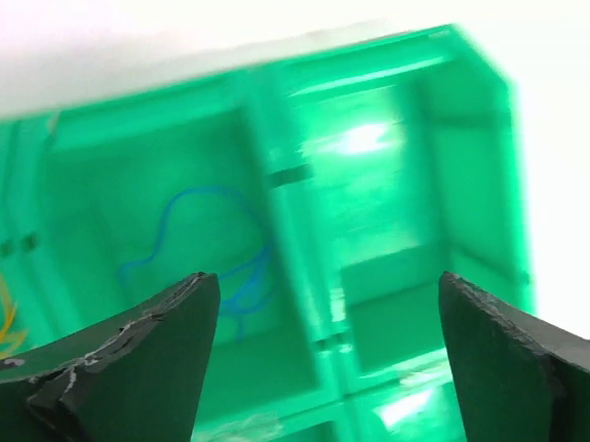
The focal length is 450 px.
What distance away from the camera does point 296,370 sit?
0.834 ft

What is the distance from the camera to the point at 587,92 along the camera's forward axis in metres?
0.298

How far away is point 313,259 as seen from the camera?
21.7 cm

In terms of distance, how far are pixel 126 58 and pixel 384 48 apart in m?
0.147

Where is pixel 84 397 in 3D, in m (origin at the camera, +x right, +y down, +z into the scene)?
(-0.034, 0.029, 0.074)

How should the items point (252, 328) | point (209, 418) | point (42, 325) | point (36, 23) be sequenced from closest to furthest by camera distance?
point (42, 325) → point (209, 418) → point (36, 23) → point (252, 328)

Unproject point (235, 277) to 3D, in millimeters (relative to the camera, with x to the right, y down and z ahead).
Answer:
(-38, 37, 296)

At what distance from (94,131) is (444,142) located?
20.7 centimetres

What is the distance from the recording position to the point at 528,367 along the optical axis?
0.261ft

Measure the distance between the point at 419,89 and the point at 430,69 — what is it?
1.20 inches

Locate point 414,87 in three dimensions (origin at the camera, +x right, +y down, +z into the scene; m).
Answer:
(0.077, -0.086, 0.282)

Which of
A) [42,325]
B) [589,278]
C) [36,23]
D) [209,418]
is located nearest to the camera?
[42,325]

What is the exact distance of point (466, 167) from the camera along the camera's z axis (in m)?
0.280

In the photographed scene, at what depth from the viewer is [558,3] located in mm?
282

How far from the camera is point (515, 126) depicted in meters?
0.227

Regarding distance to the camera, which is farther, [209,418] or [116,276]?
[116,276]

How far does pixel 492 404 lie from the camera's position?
0.098 metres

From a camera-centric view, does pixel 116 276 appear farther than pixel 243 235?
No

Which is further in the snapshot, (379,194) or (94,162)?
(379,194)

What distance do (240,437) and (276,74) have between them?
19.1 cm

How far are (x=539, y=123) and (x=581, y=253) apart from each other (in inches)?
4.33

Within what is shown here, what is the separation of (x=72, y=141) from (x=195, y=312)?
0.139m

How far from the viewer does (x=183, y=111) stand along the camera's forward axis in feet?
0.773
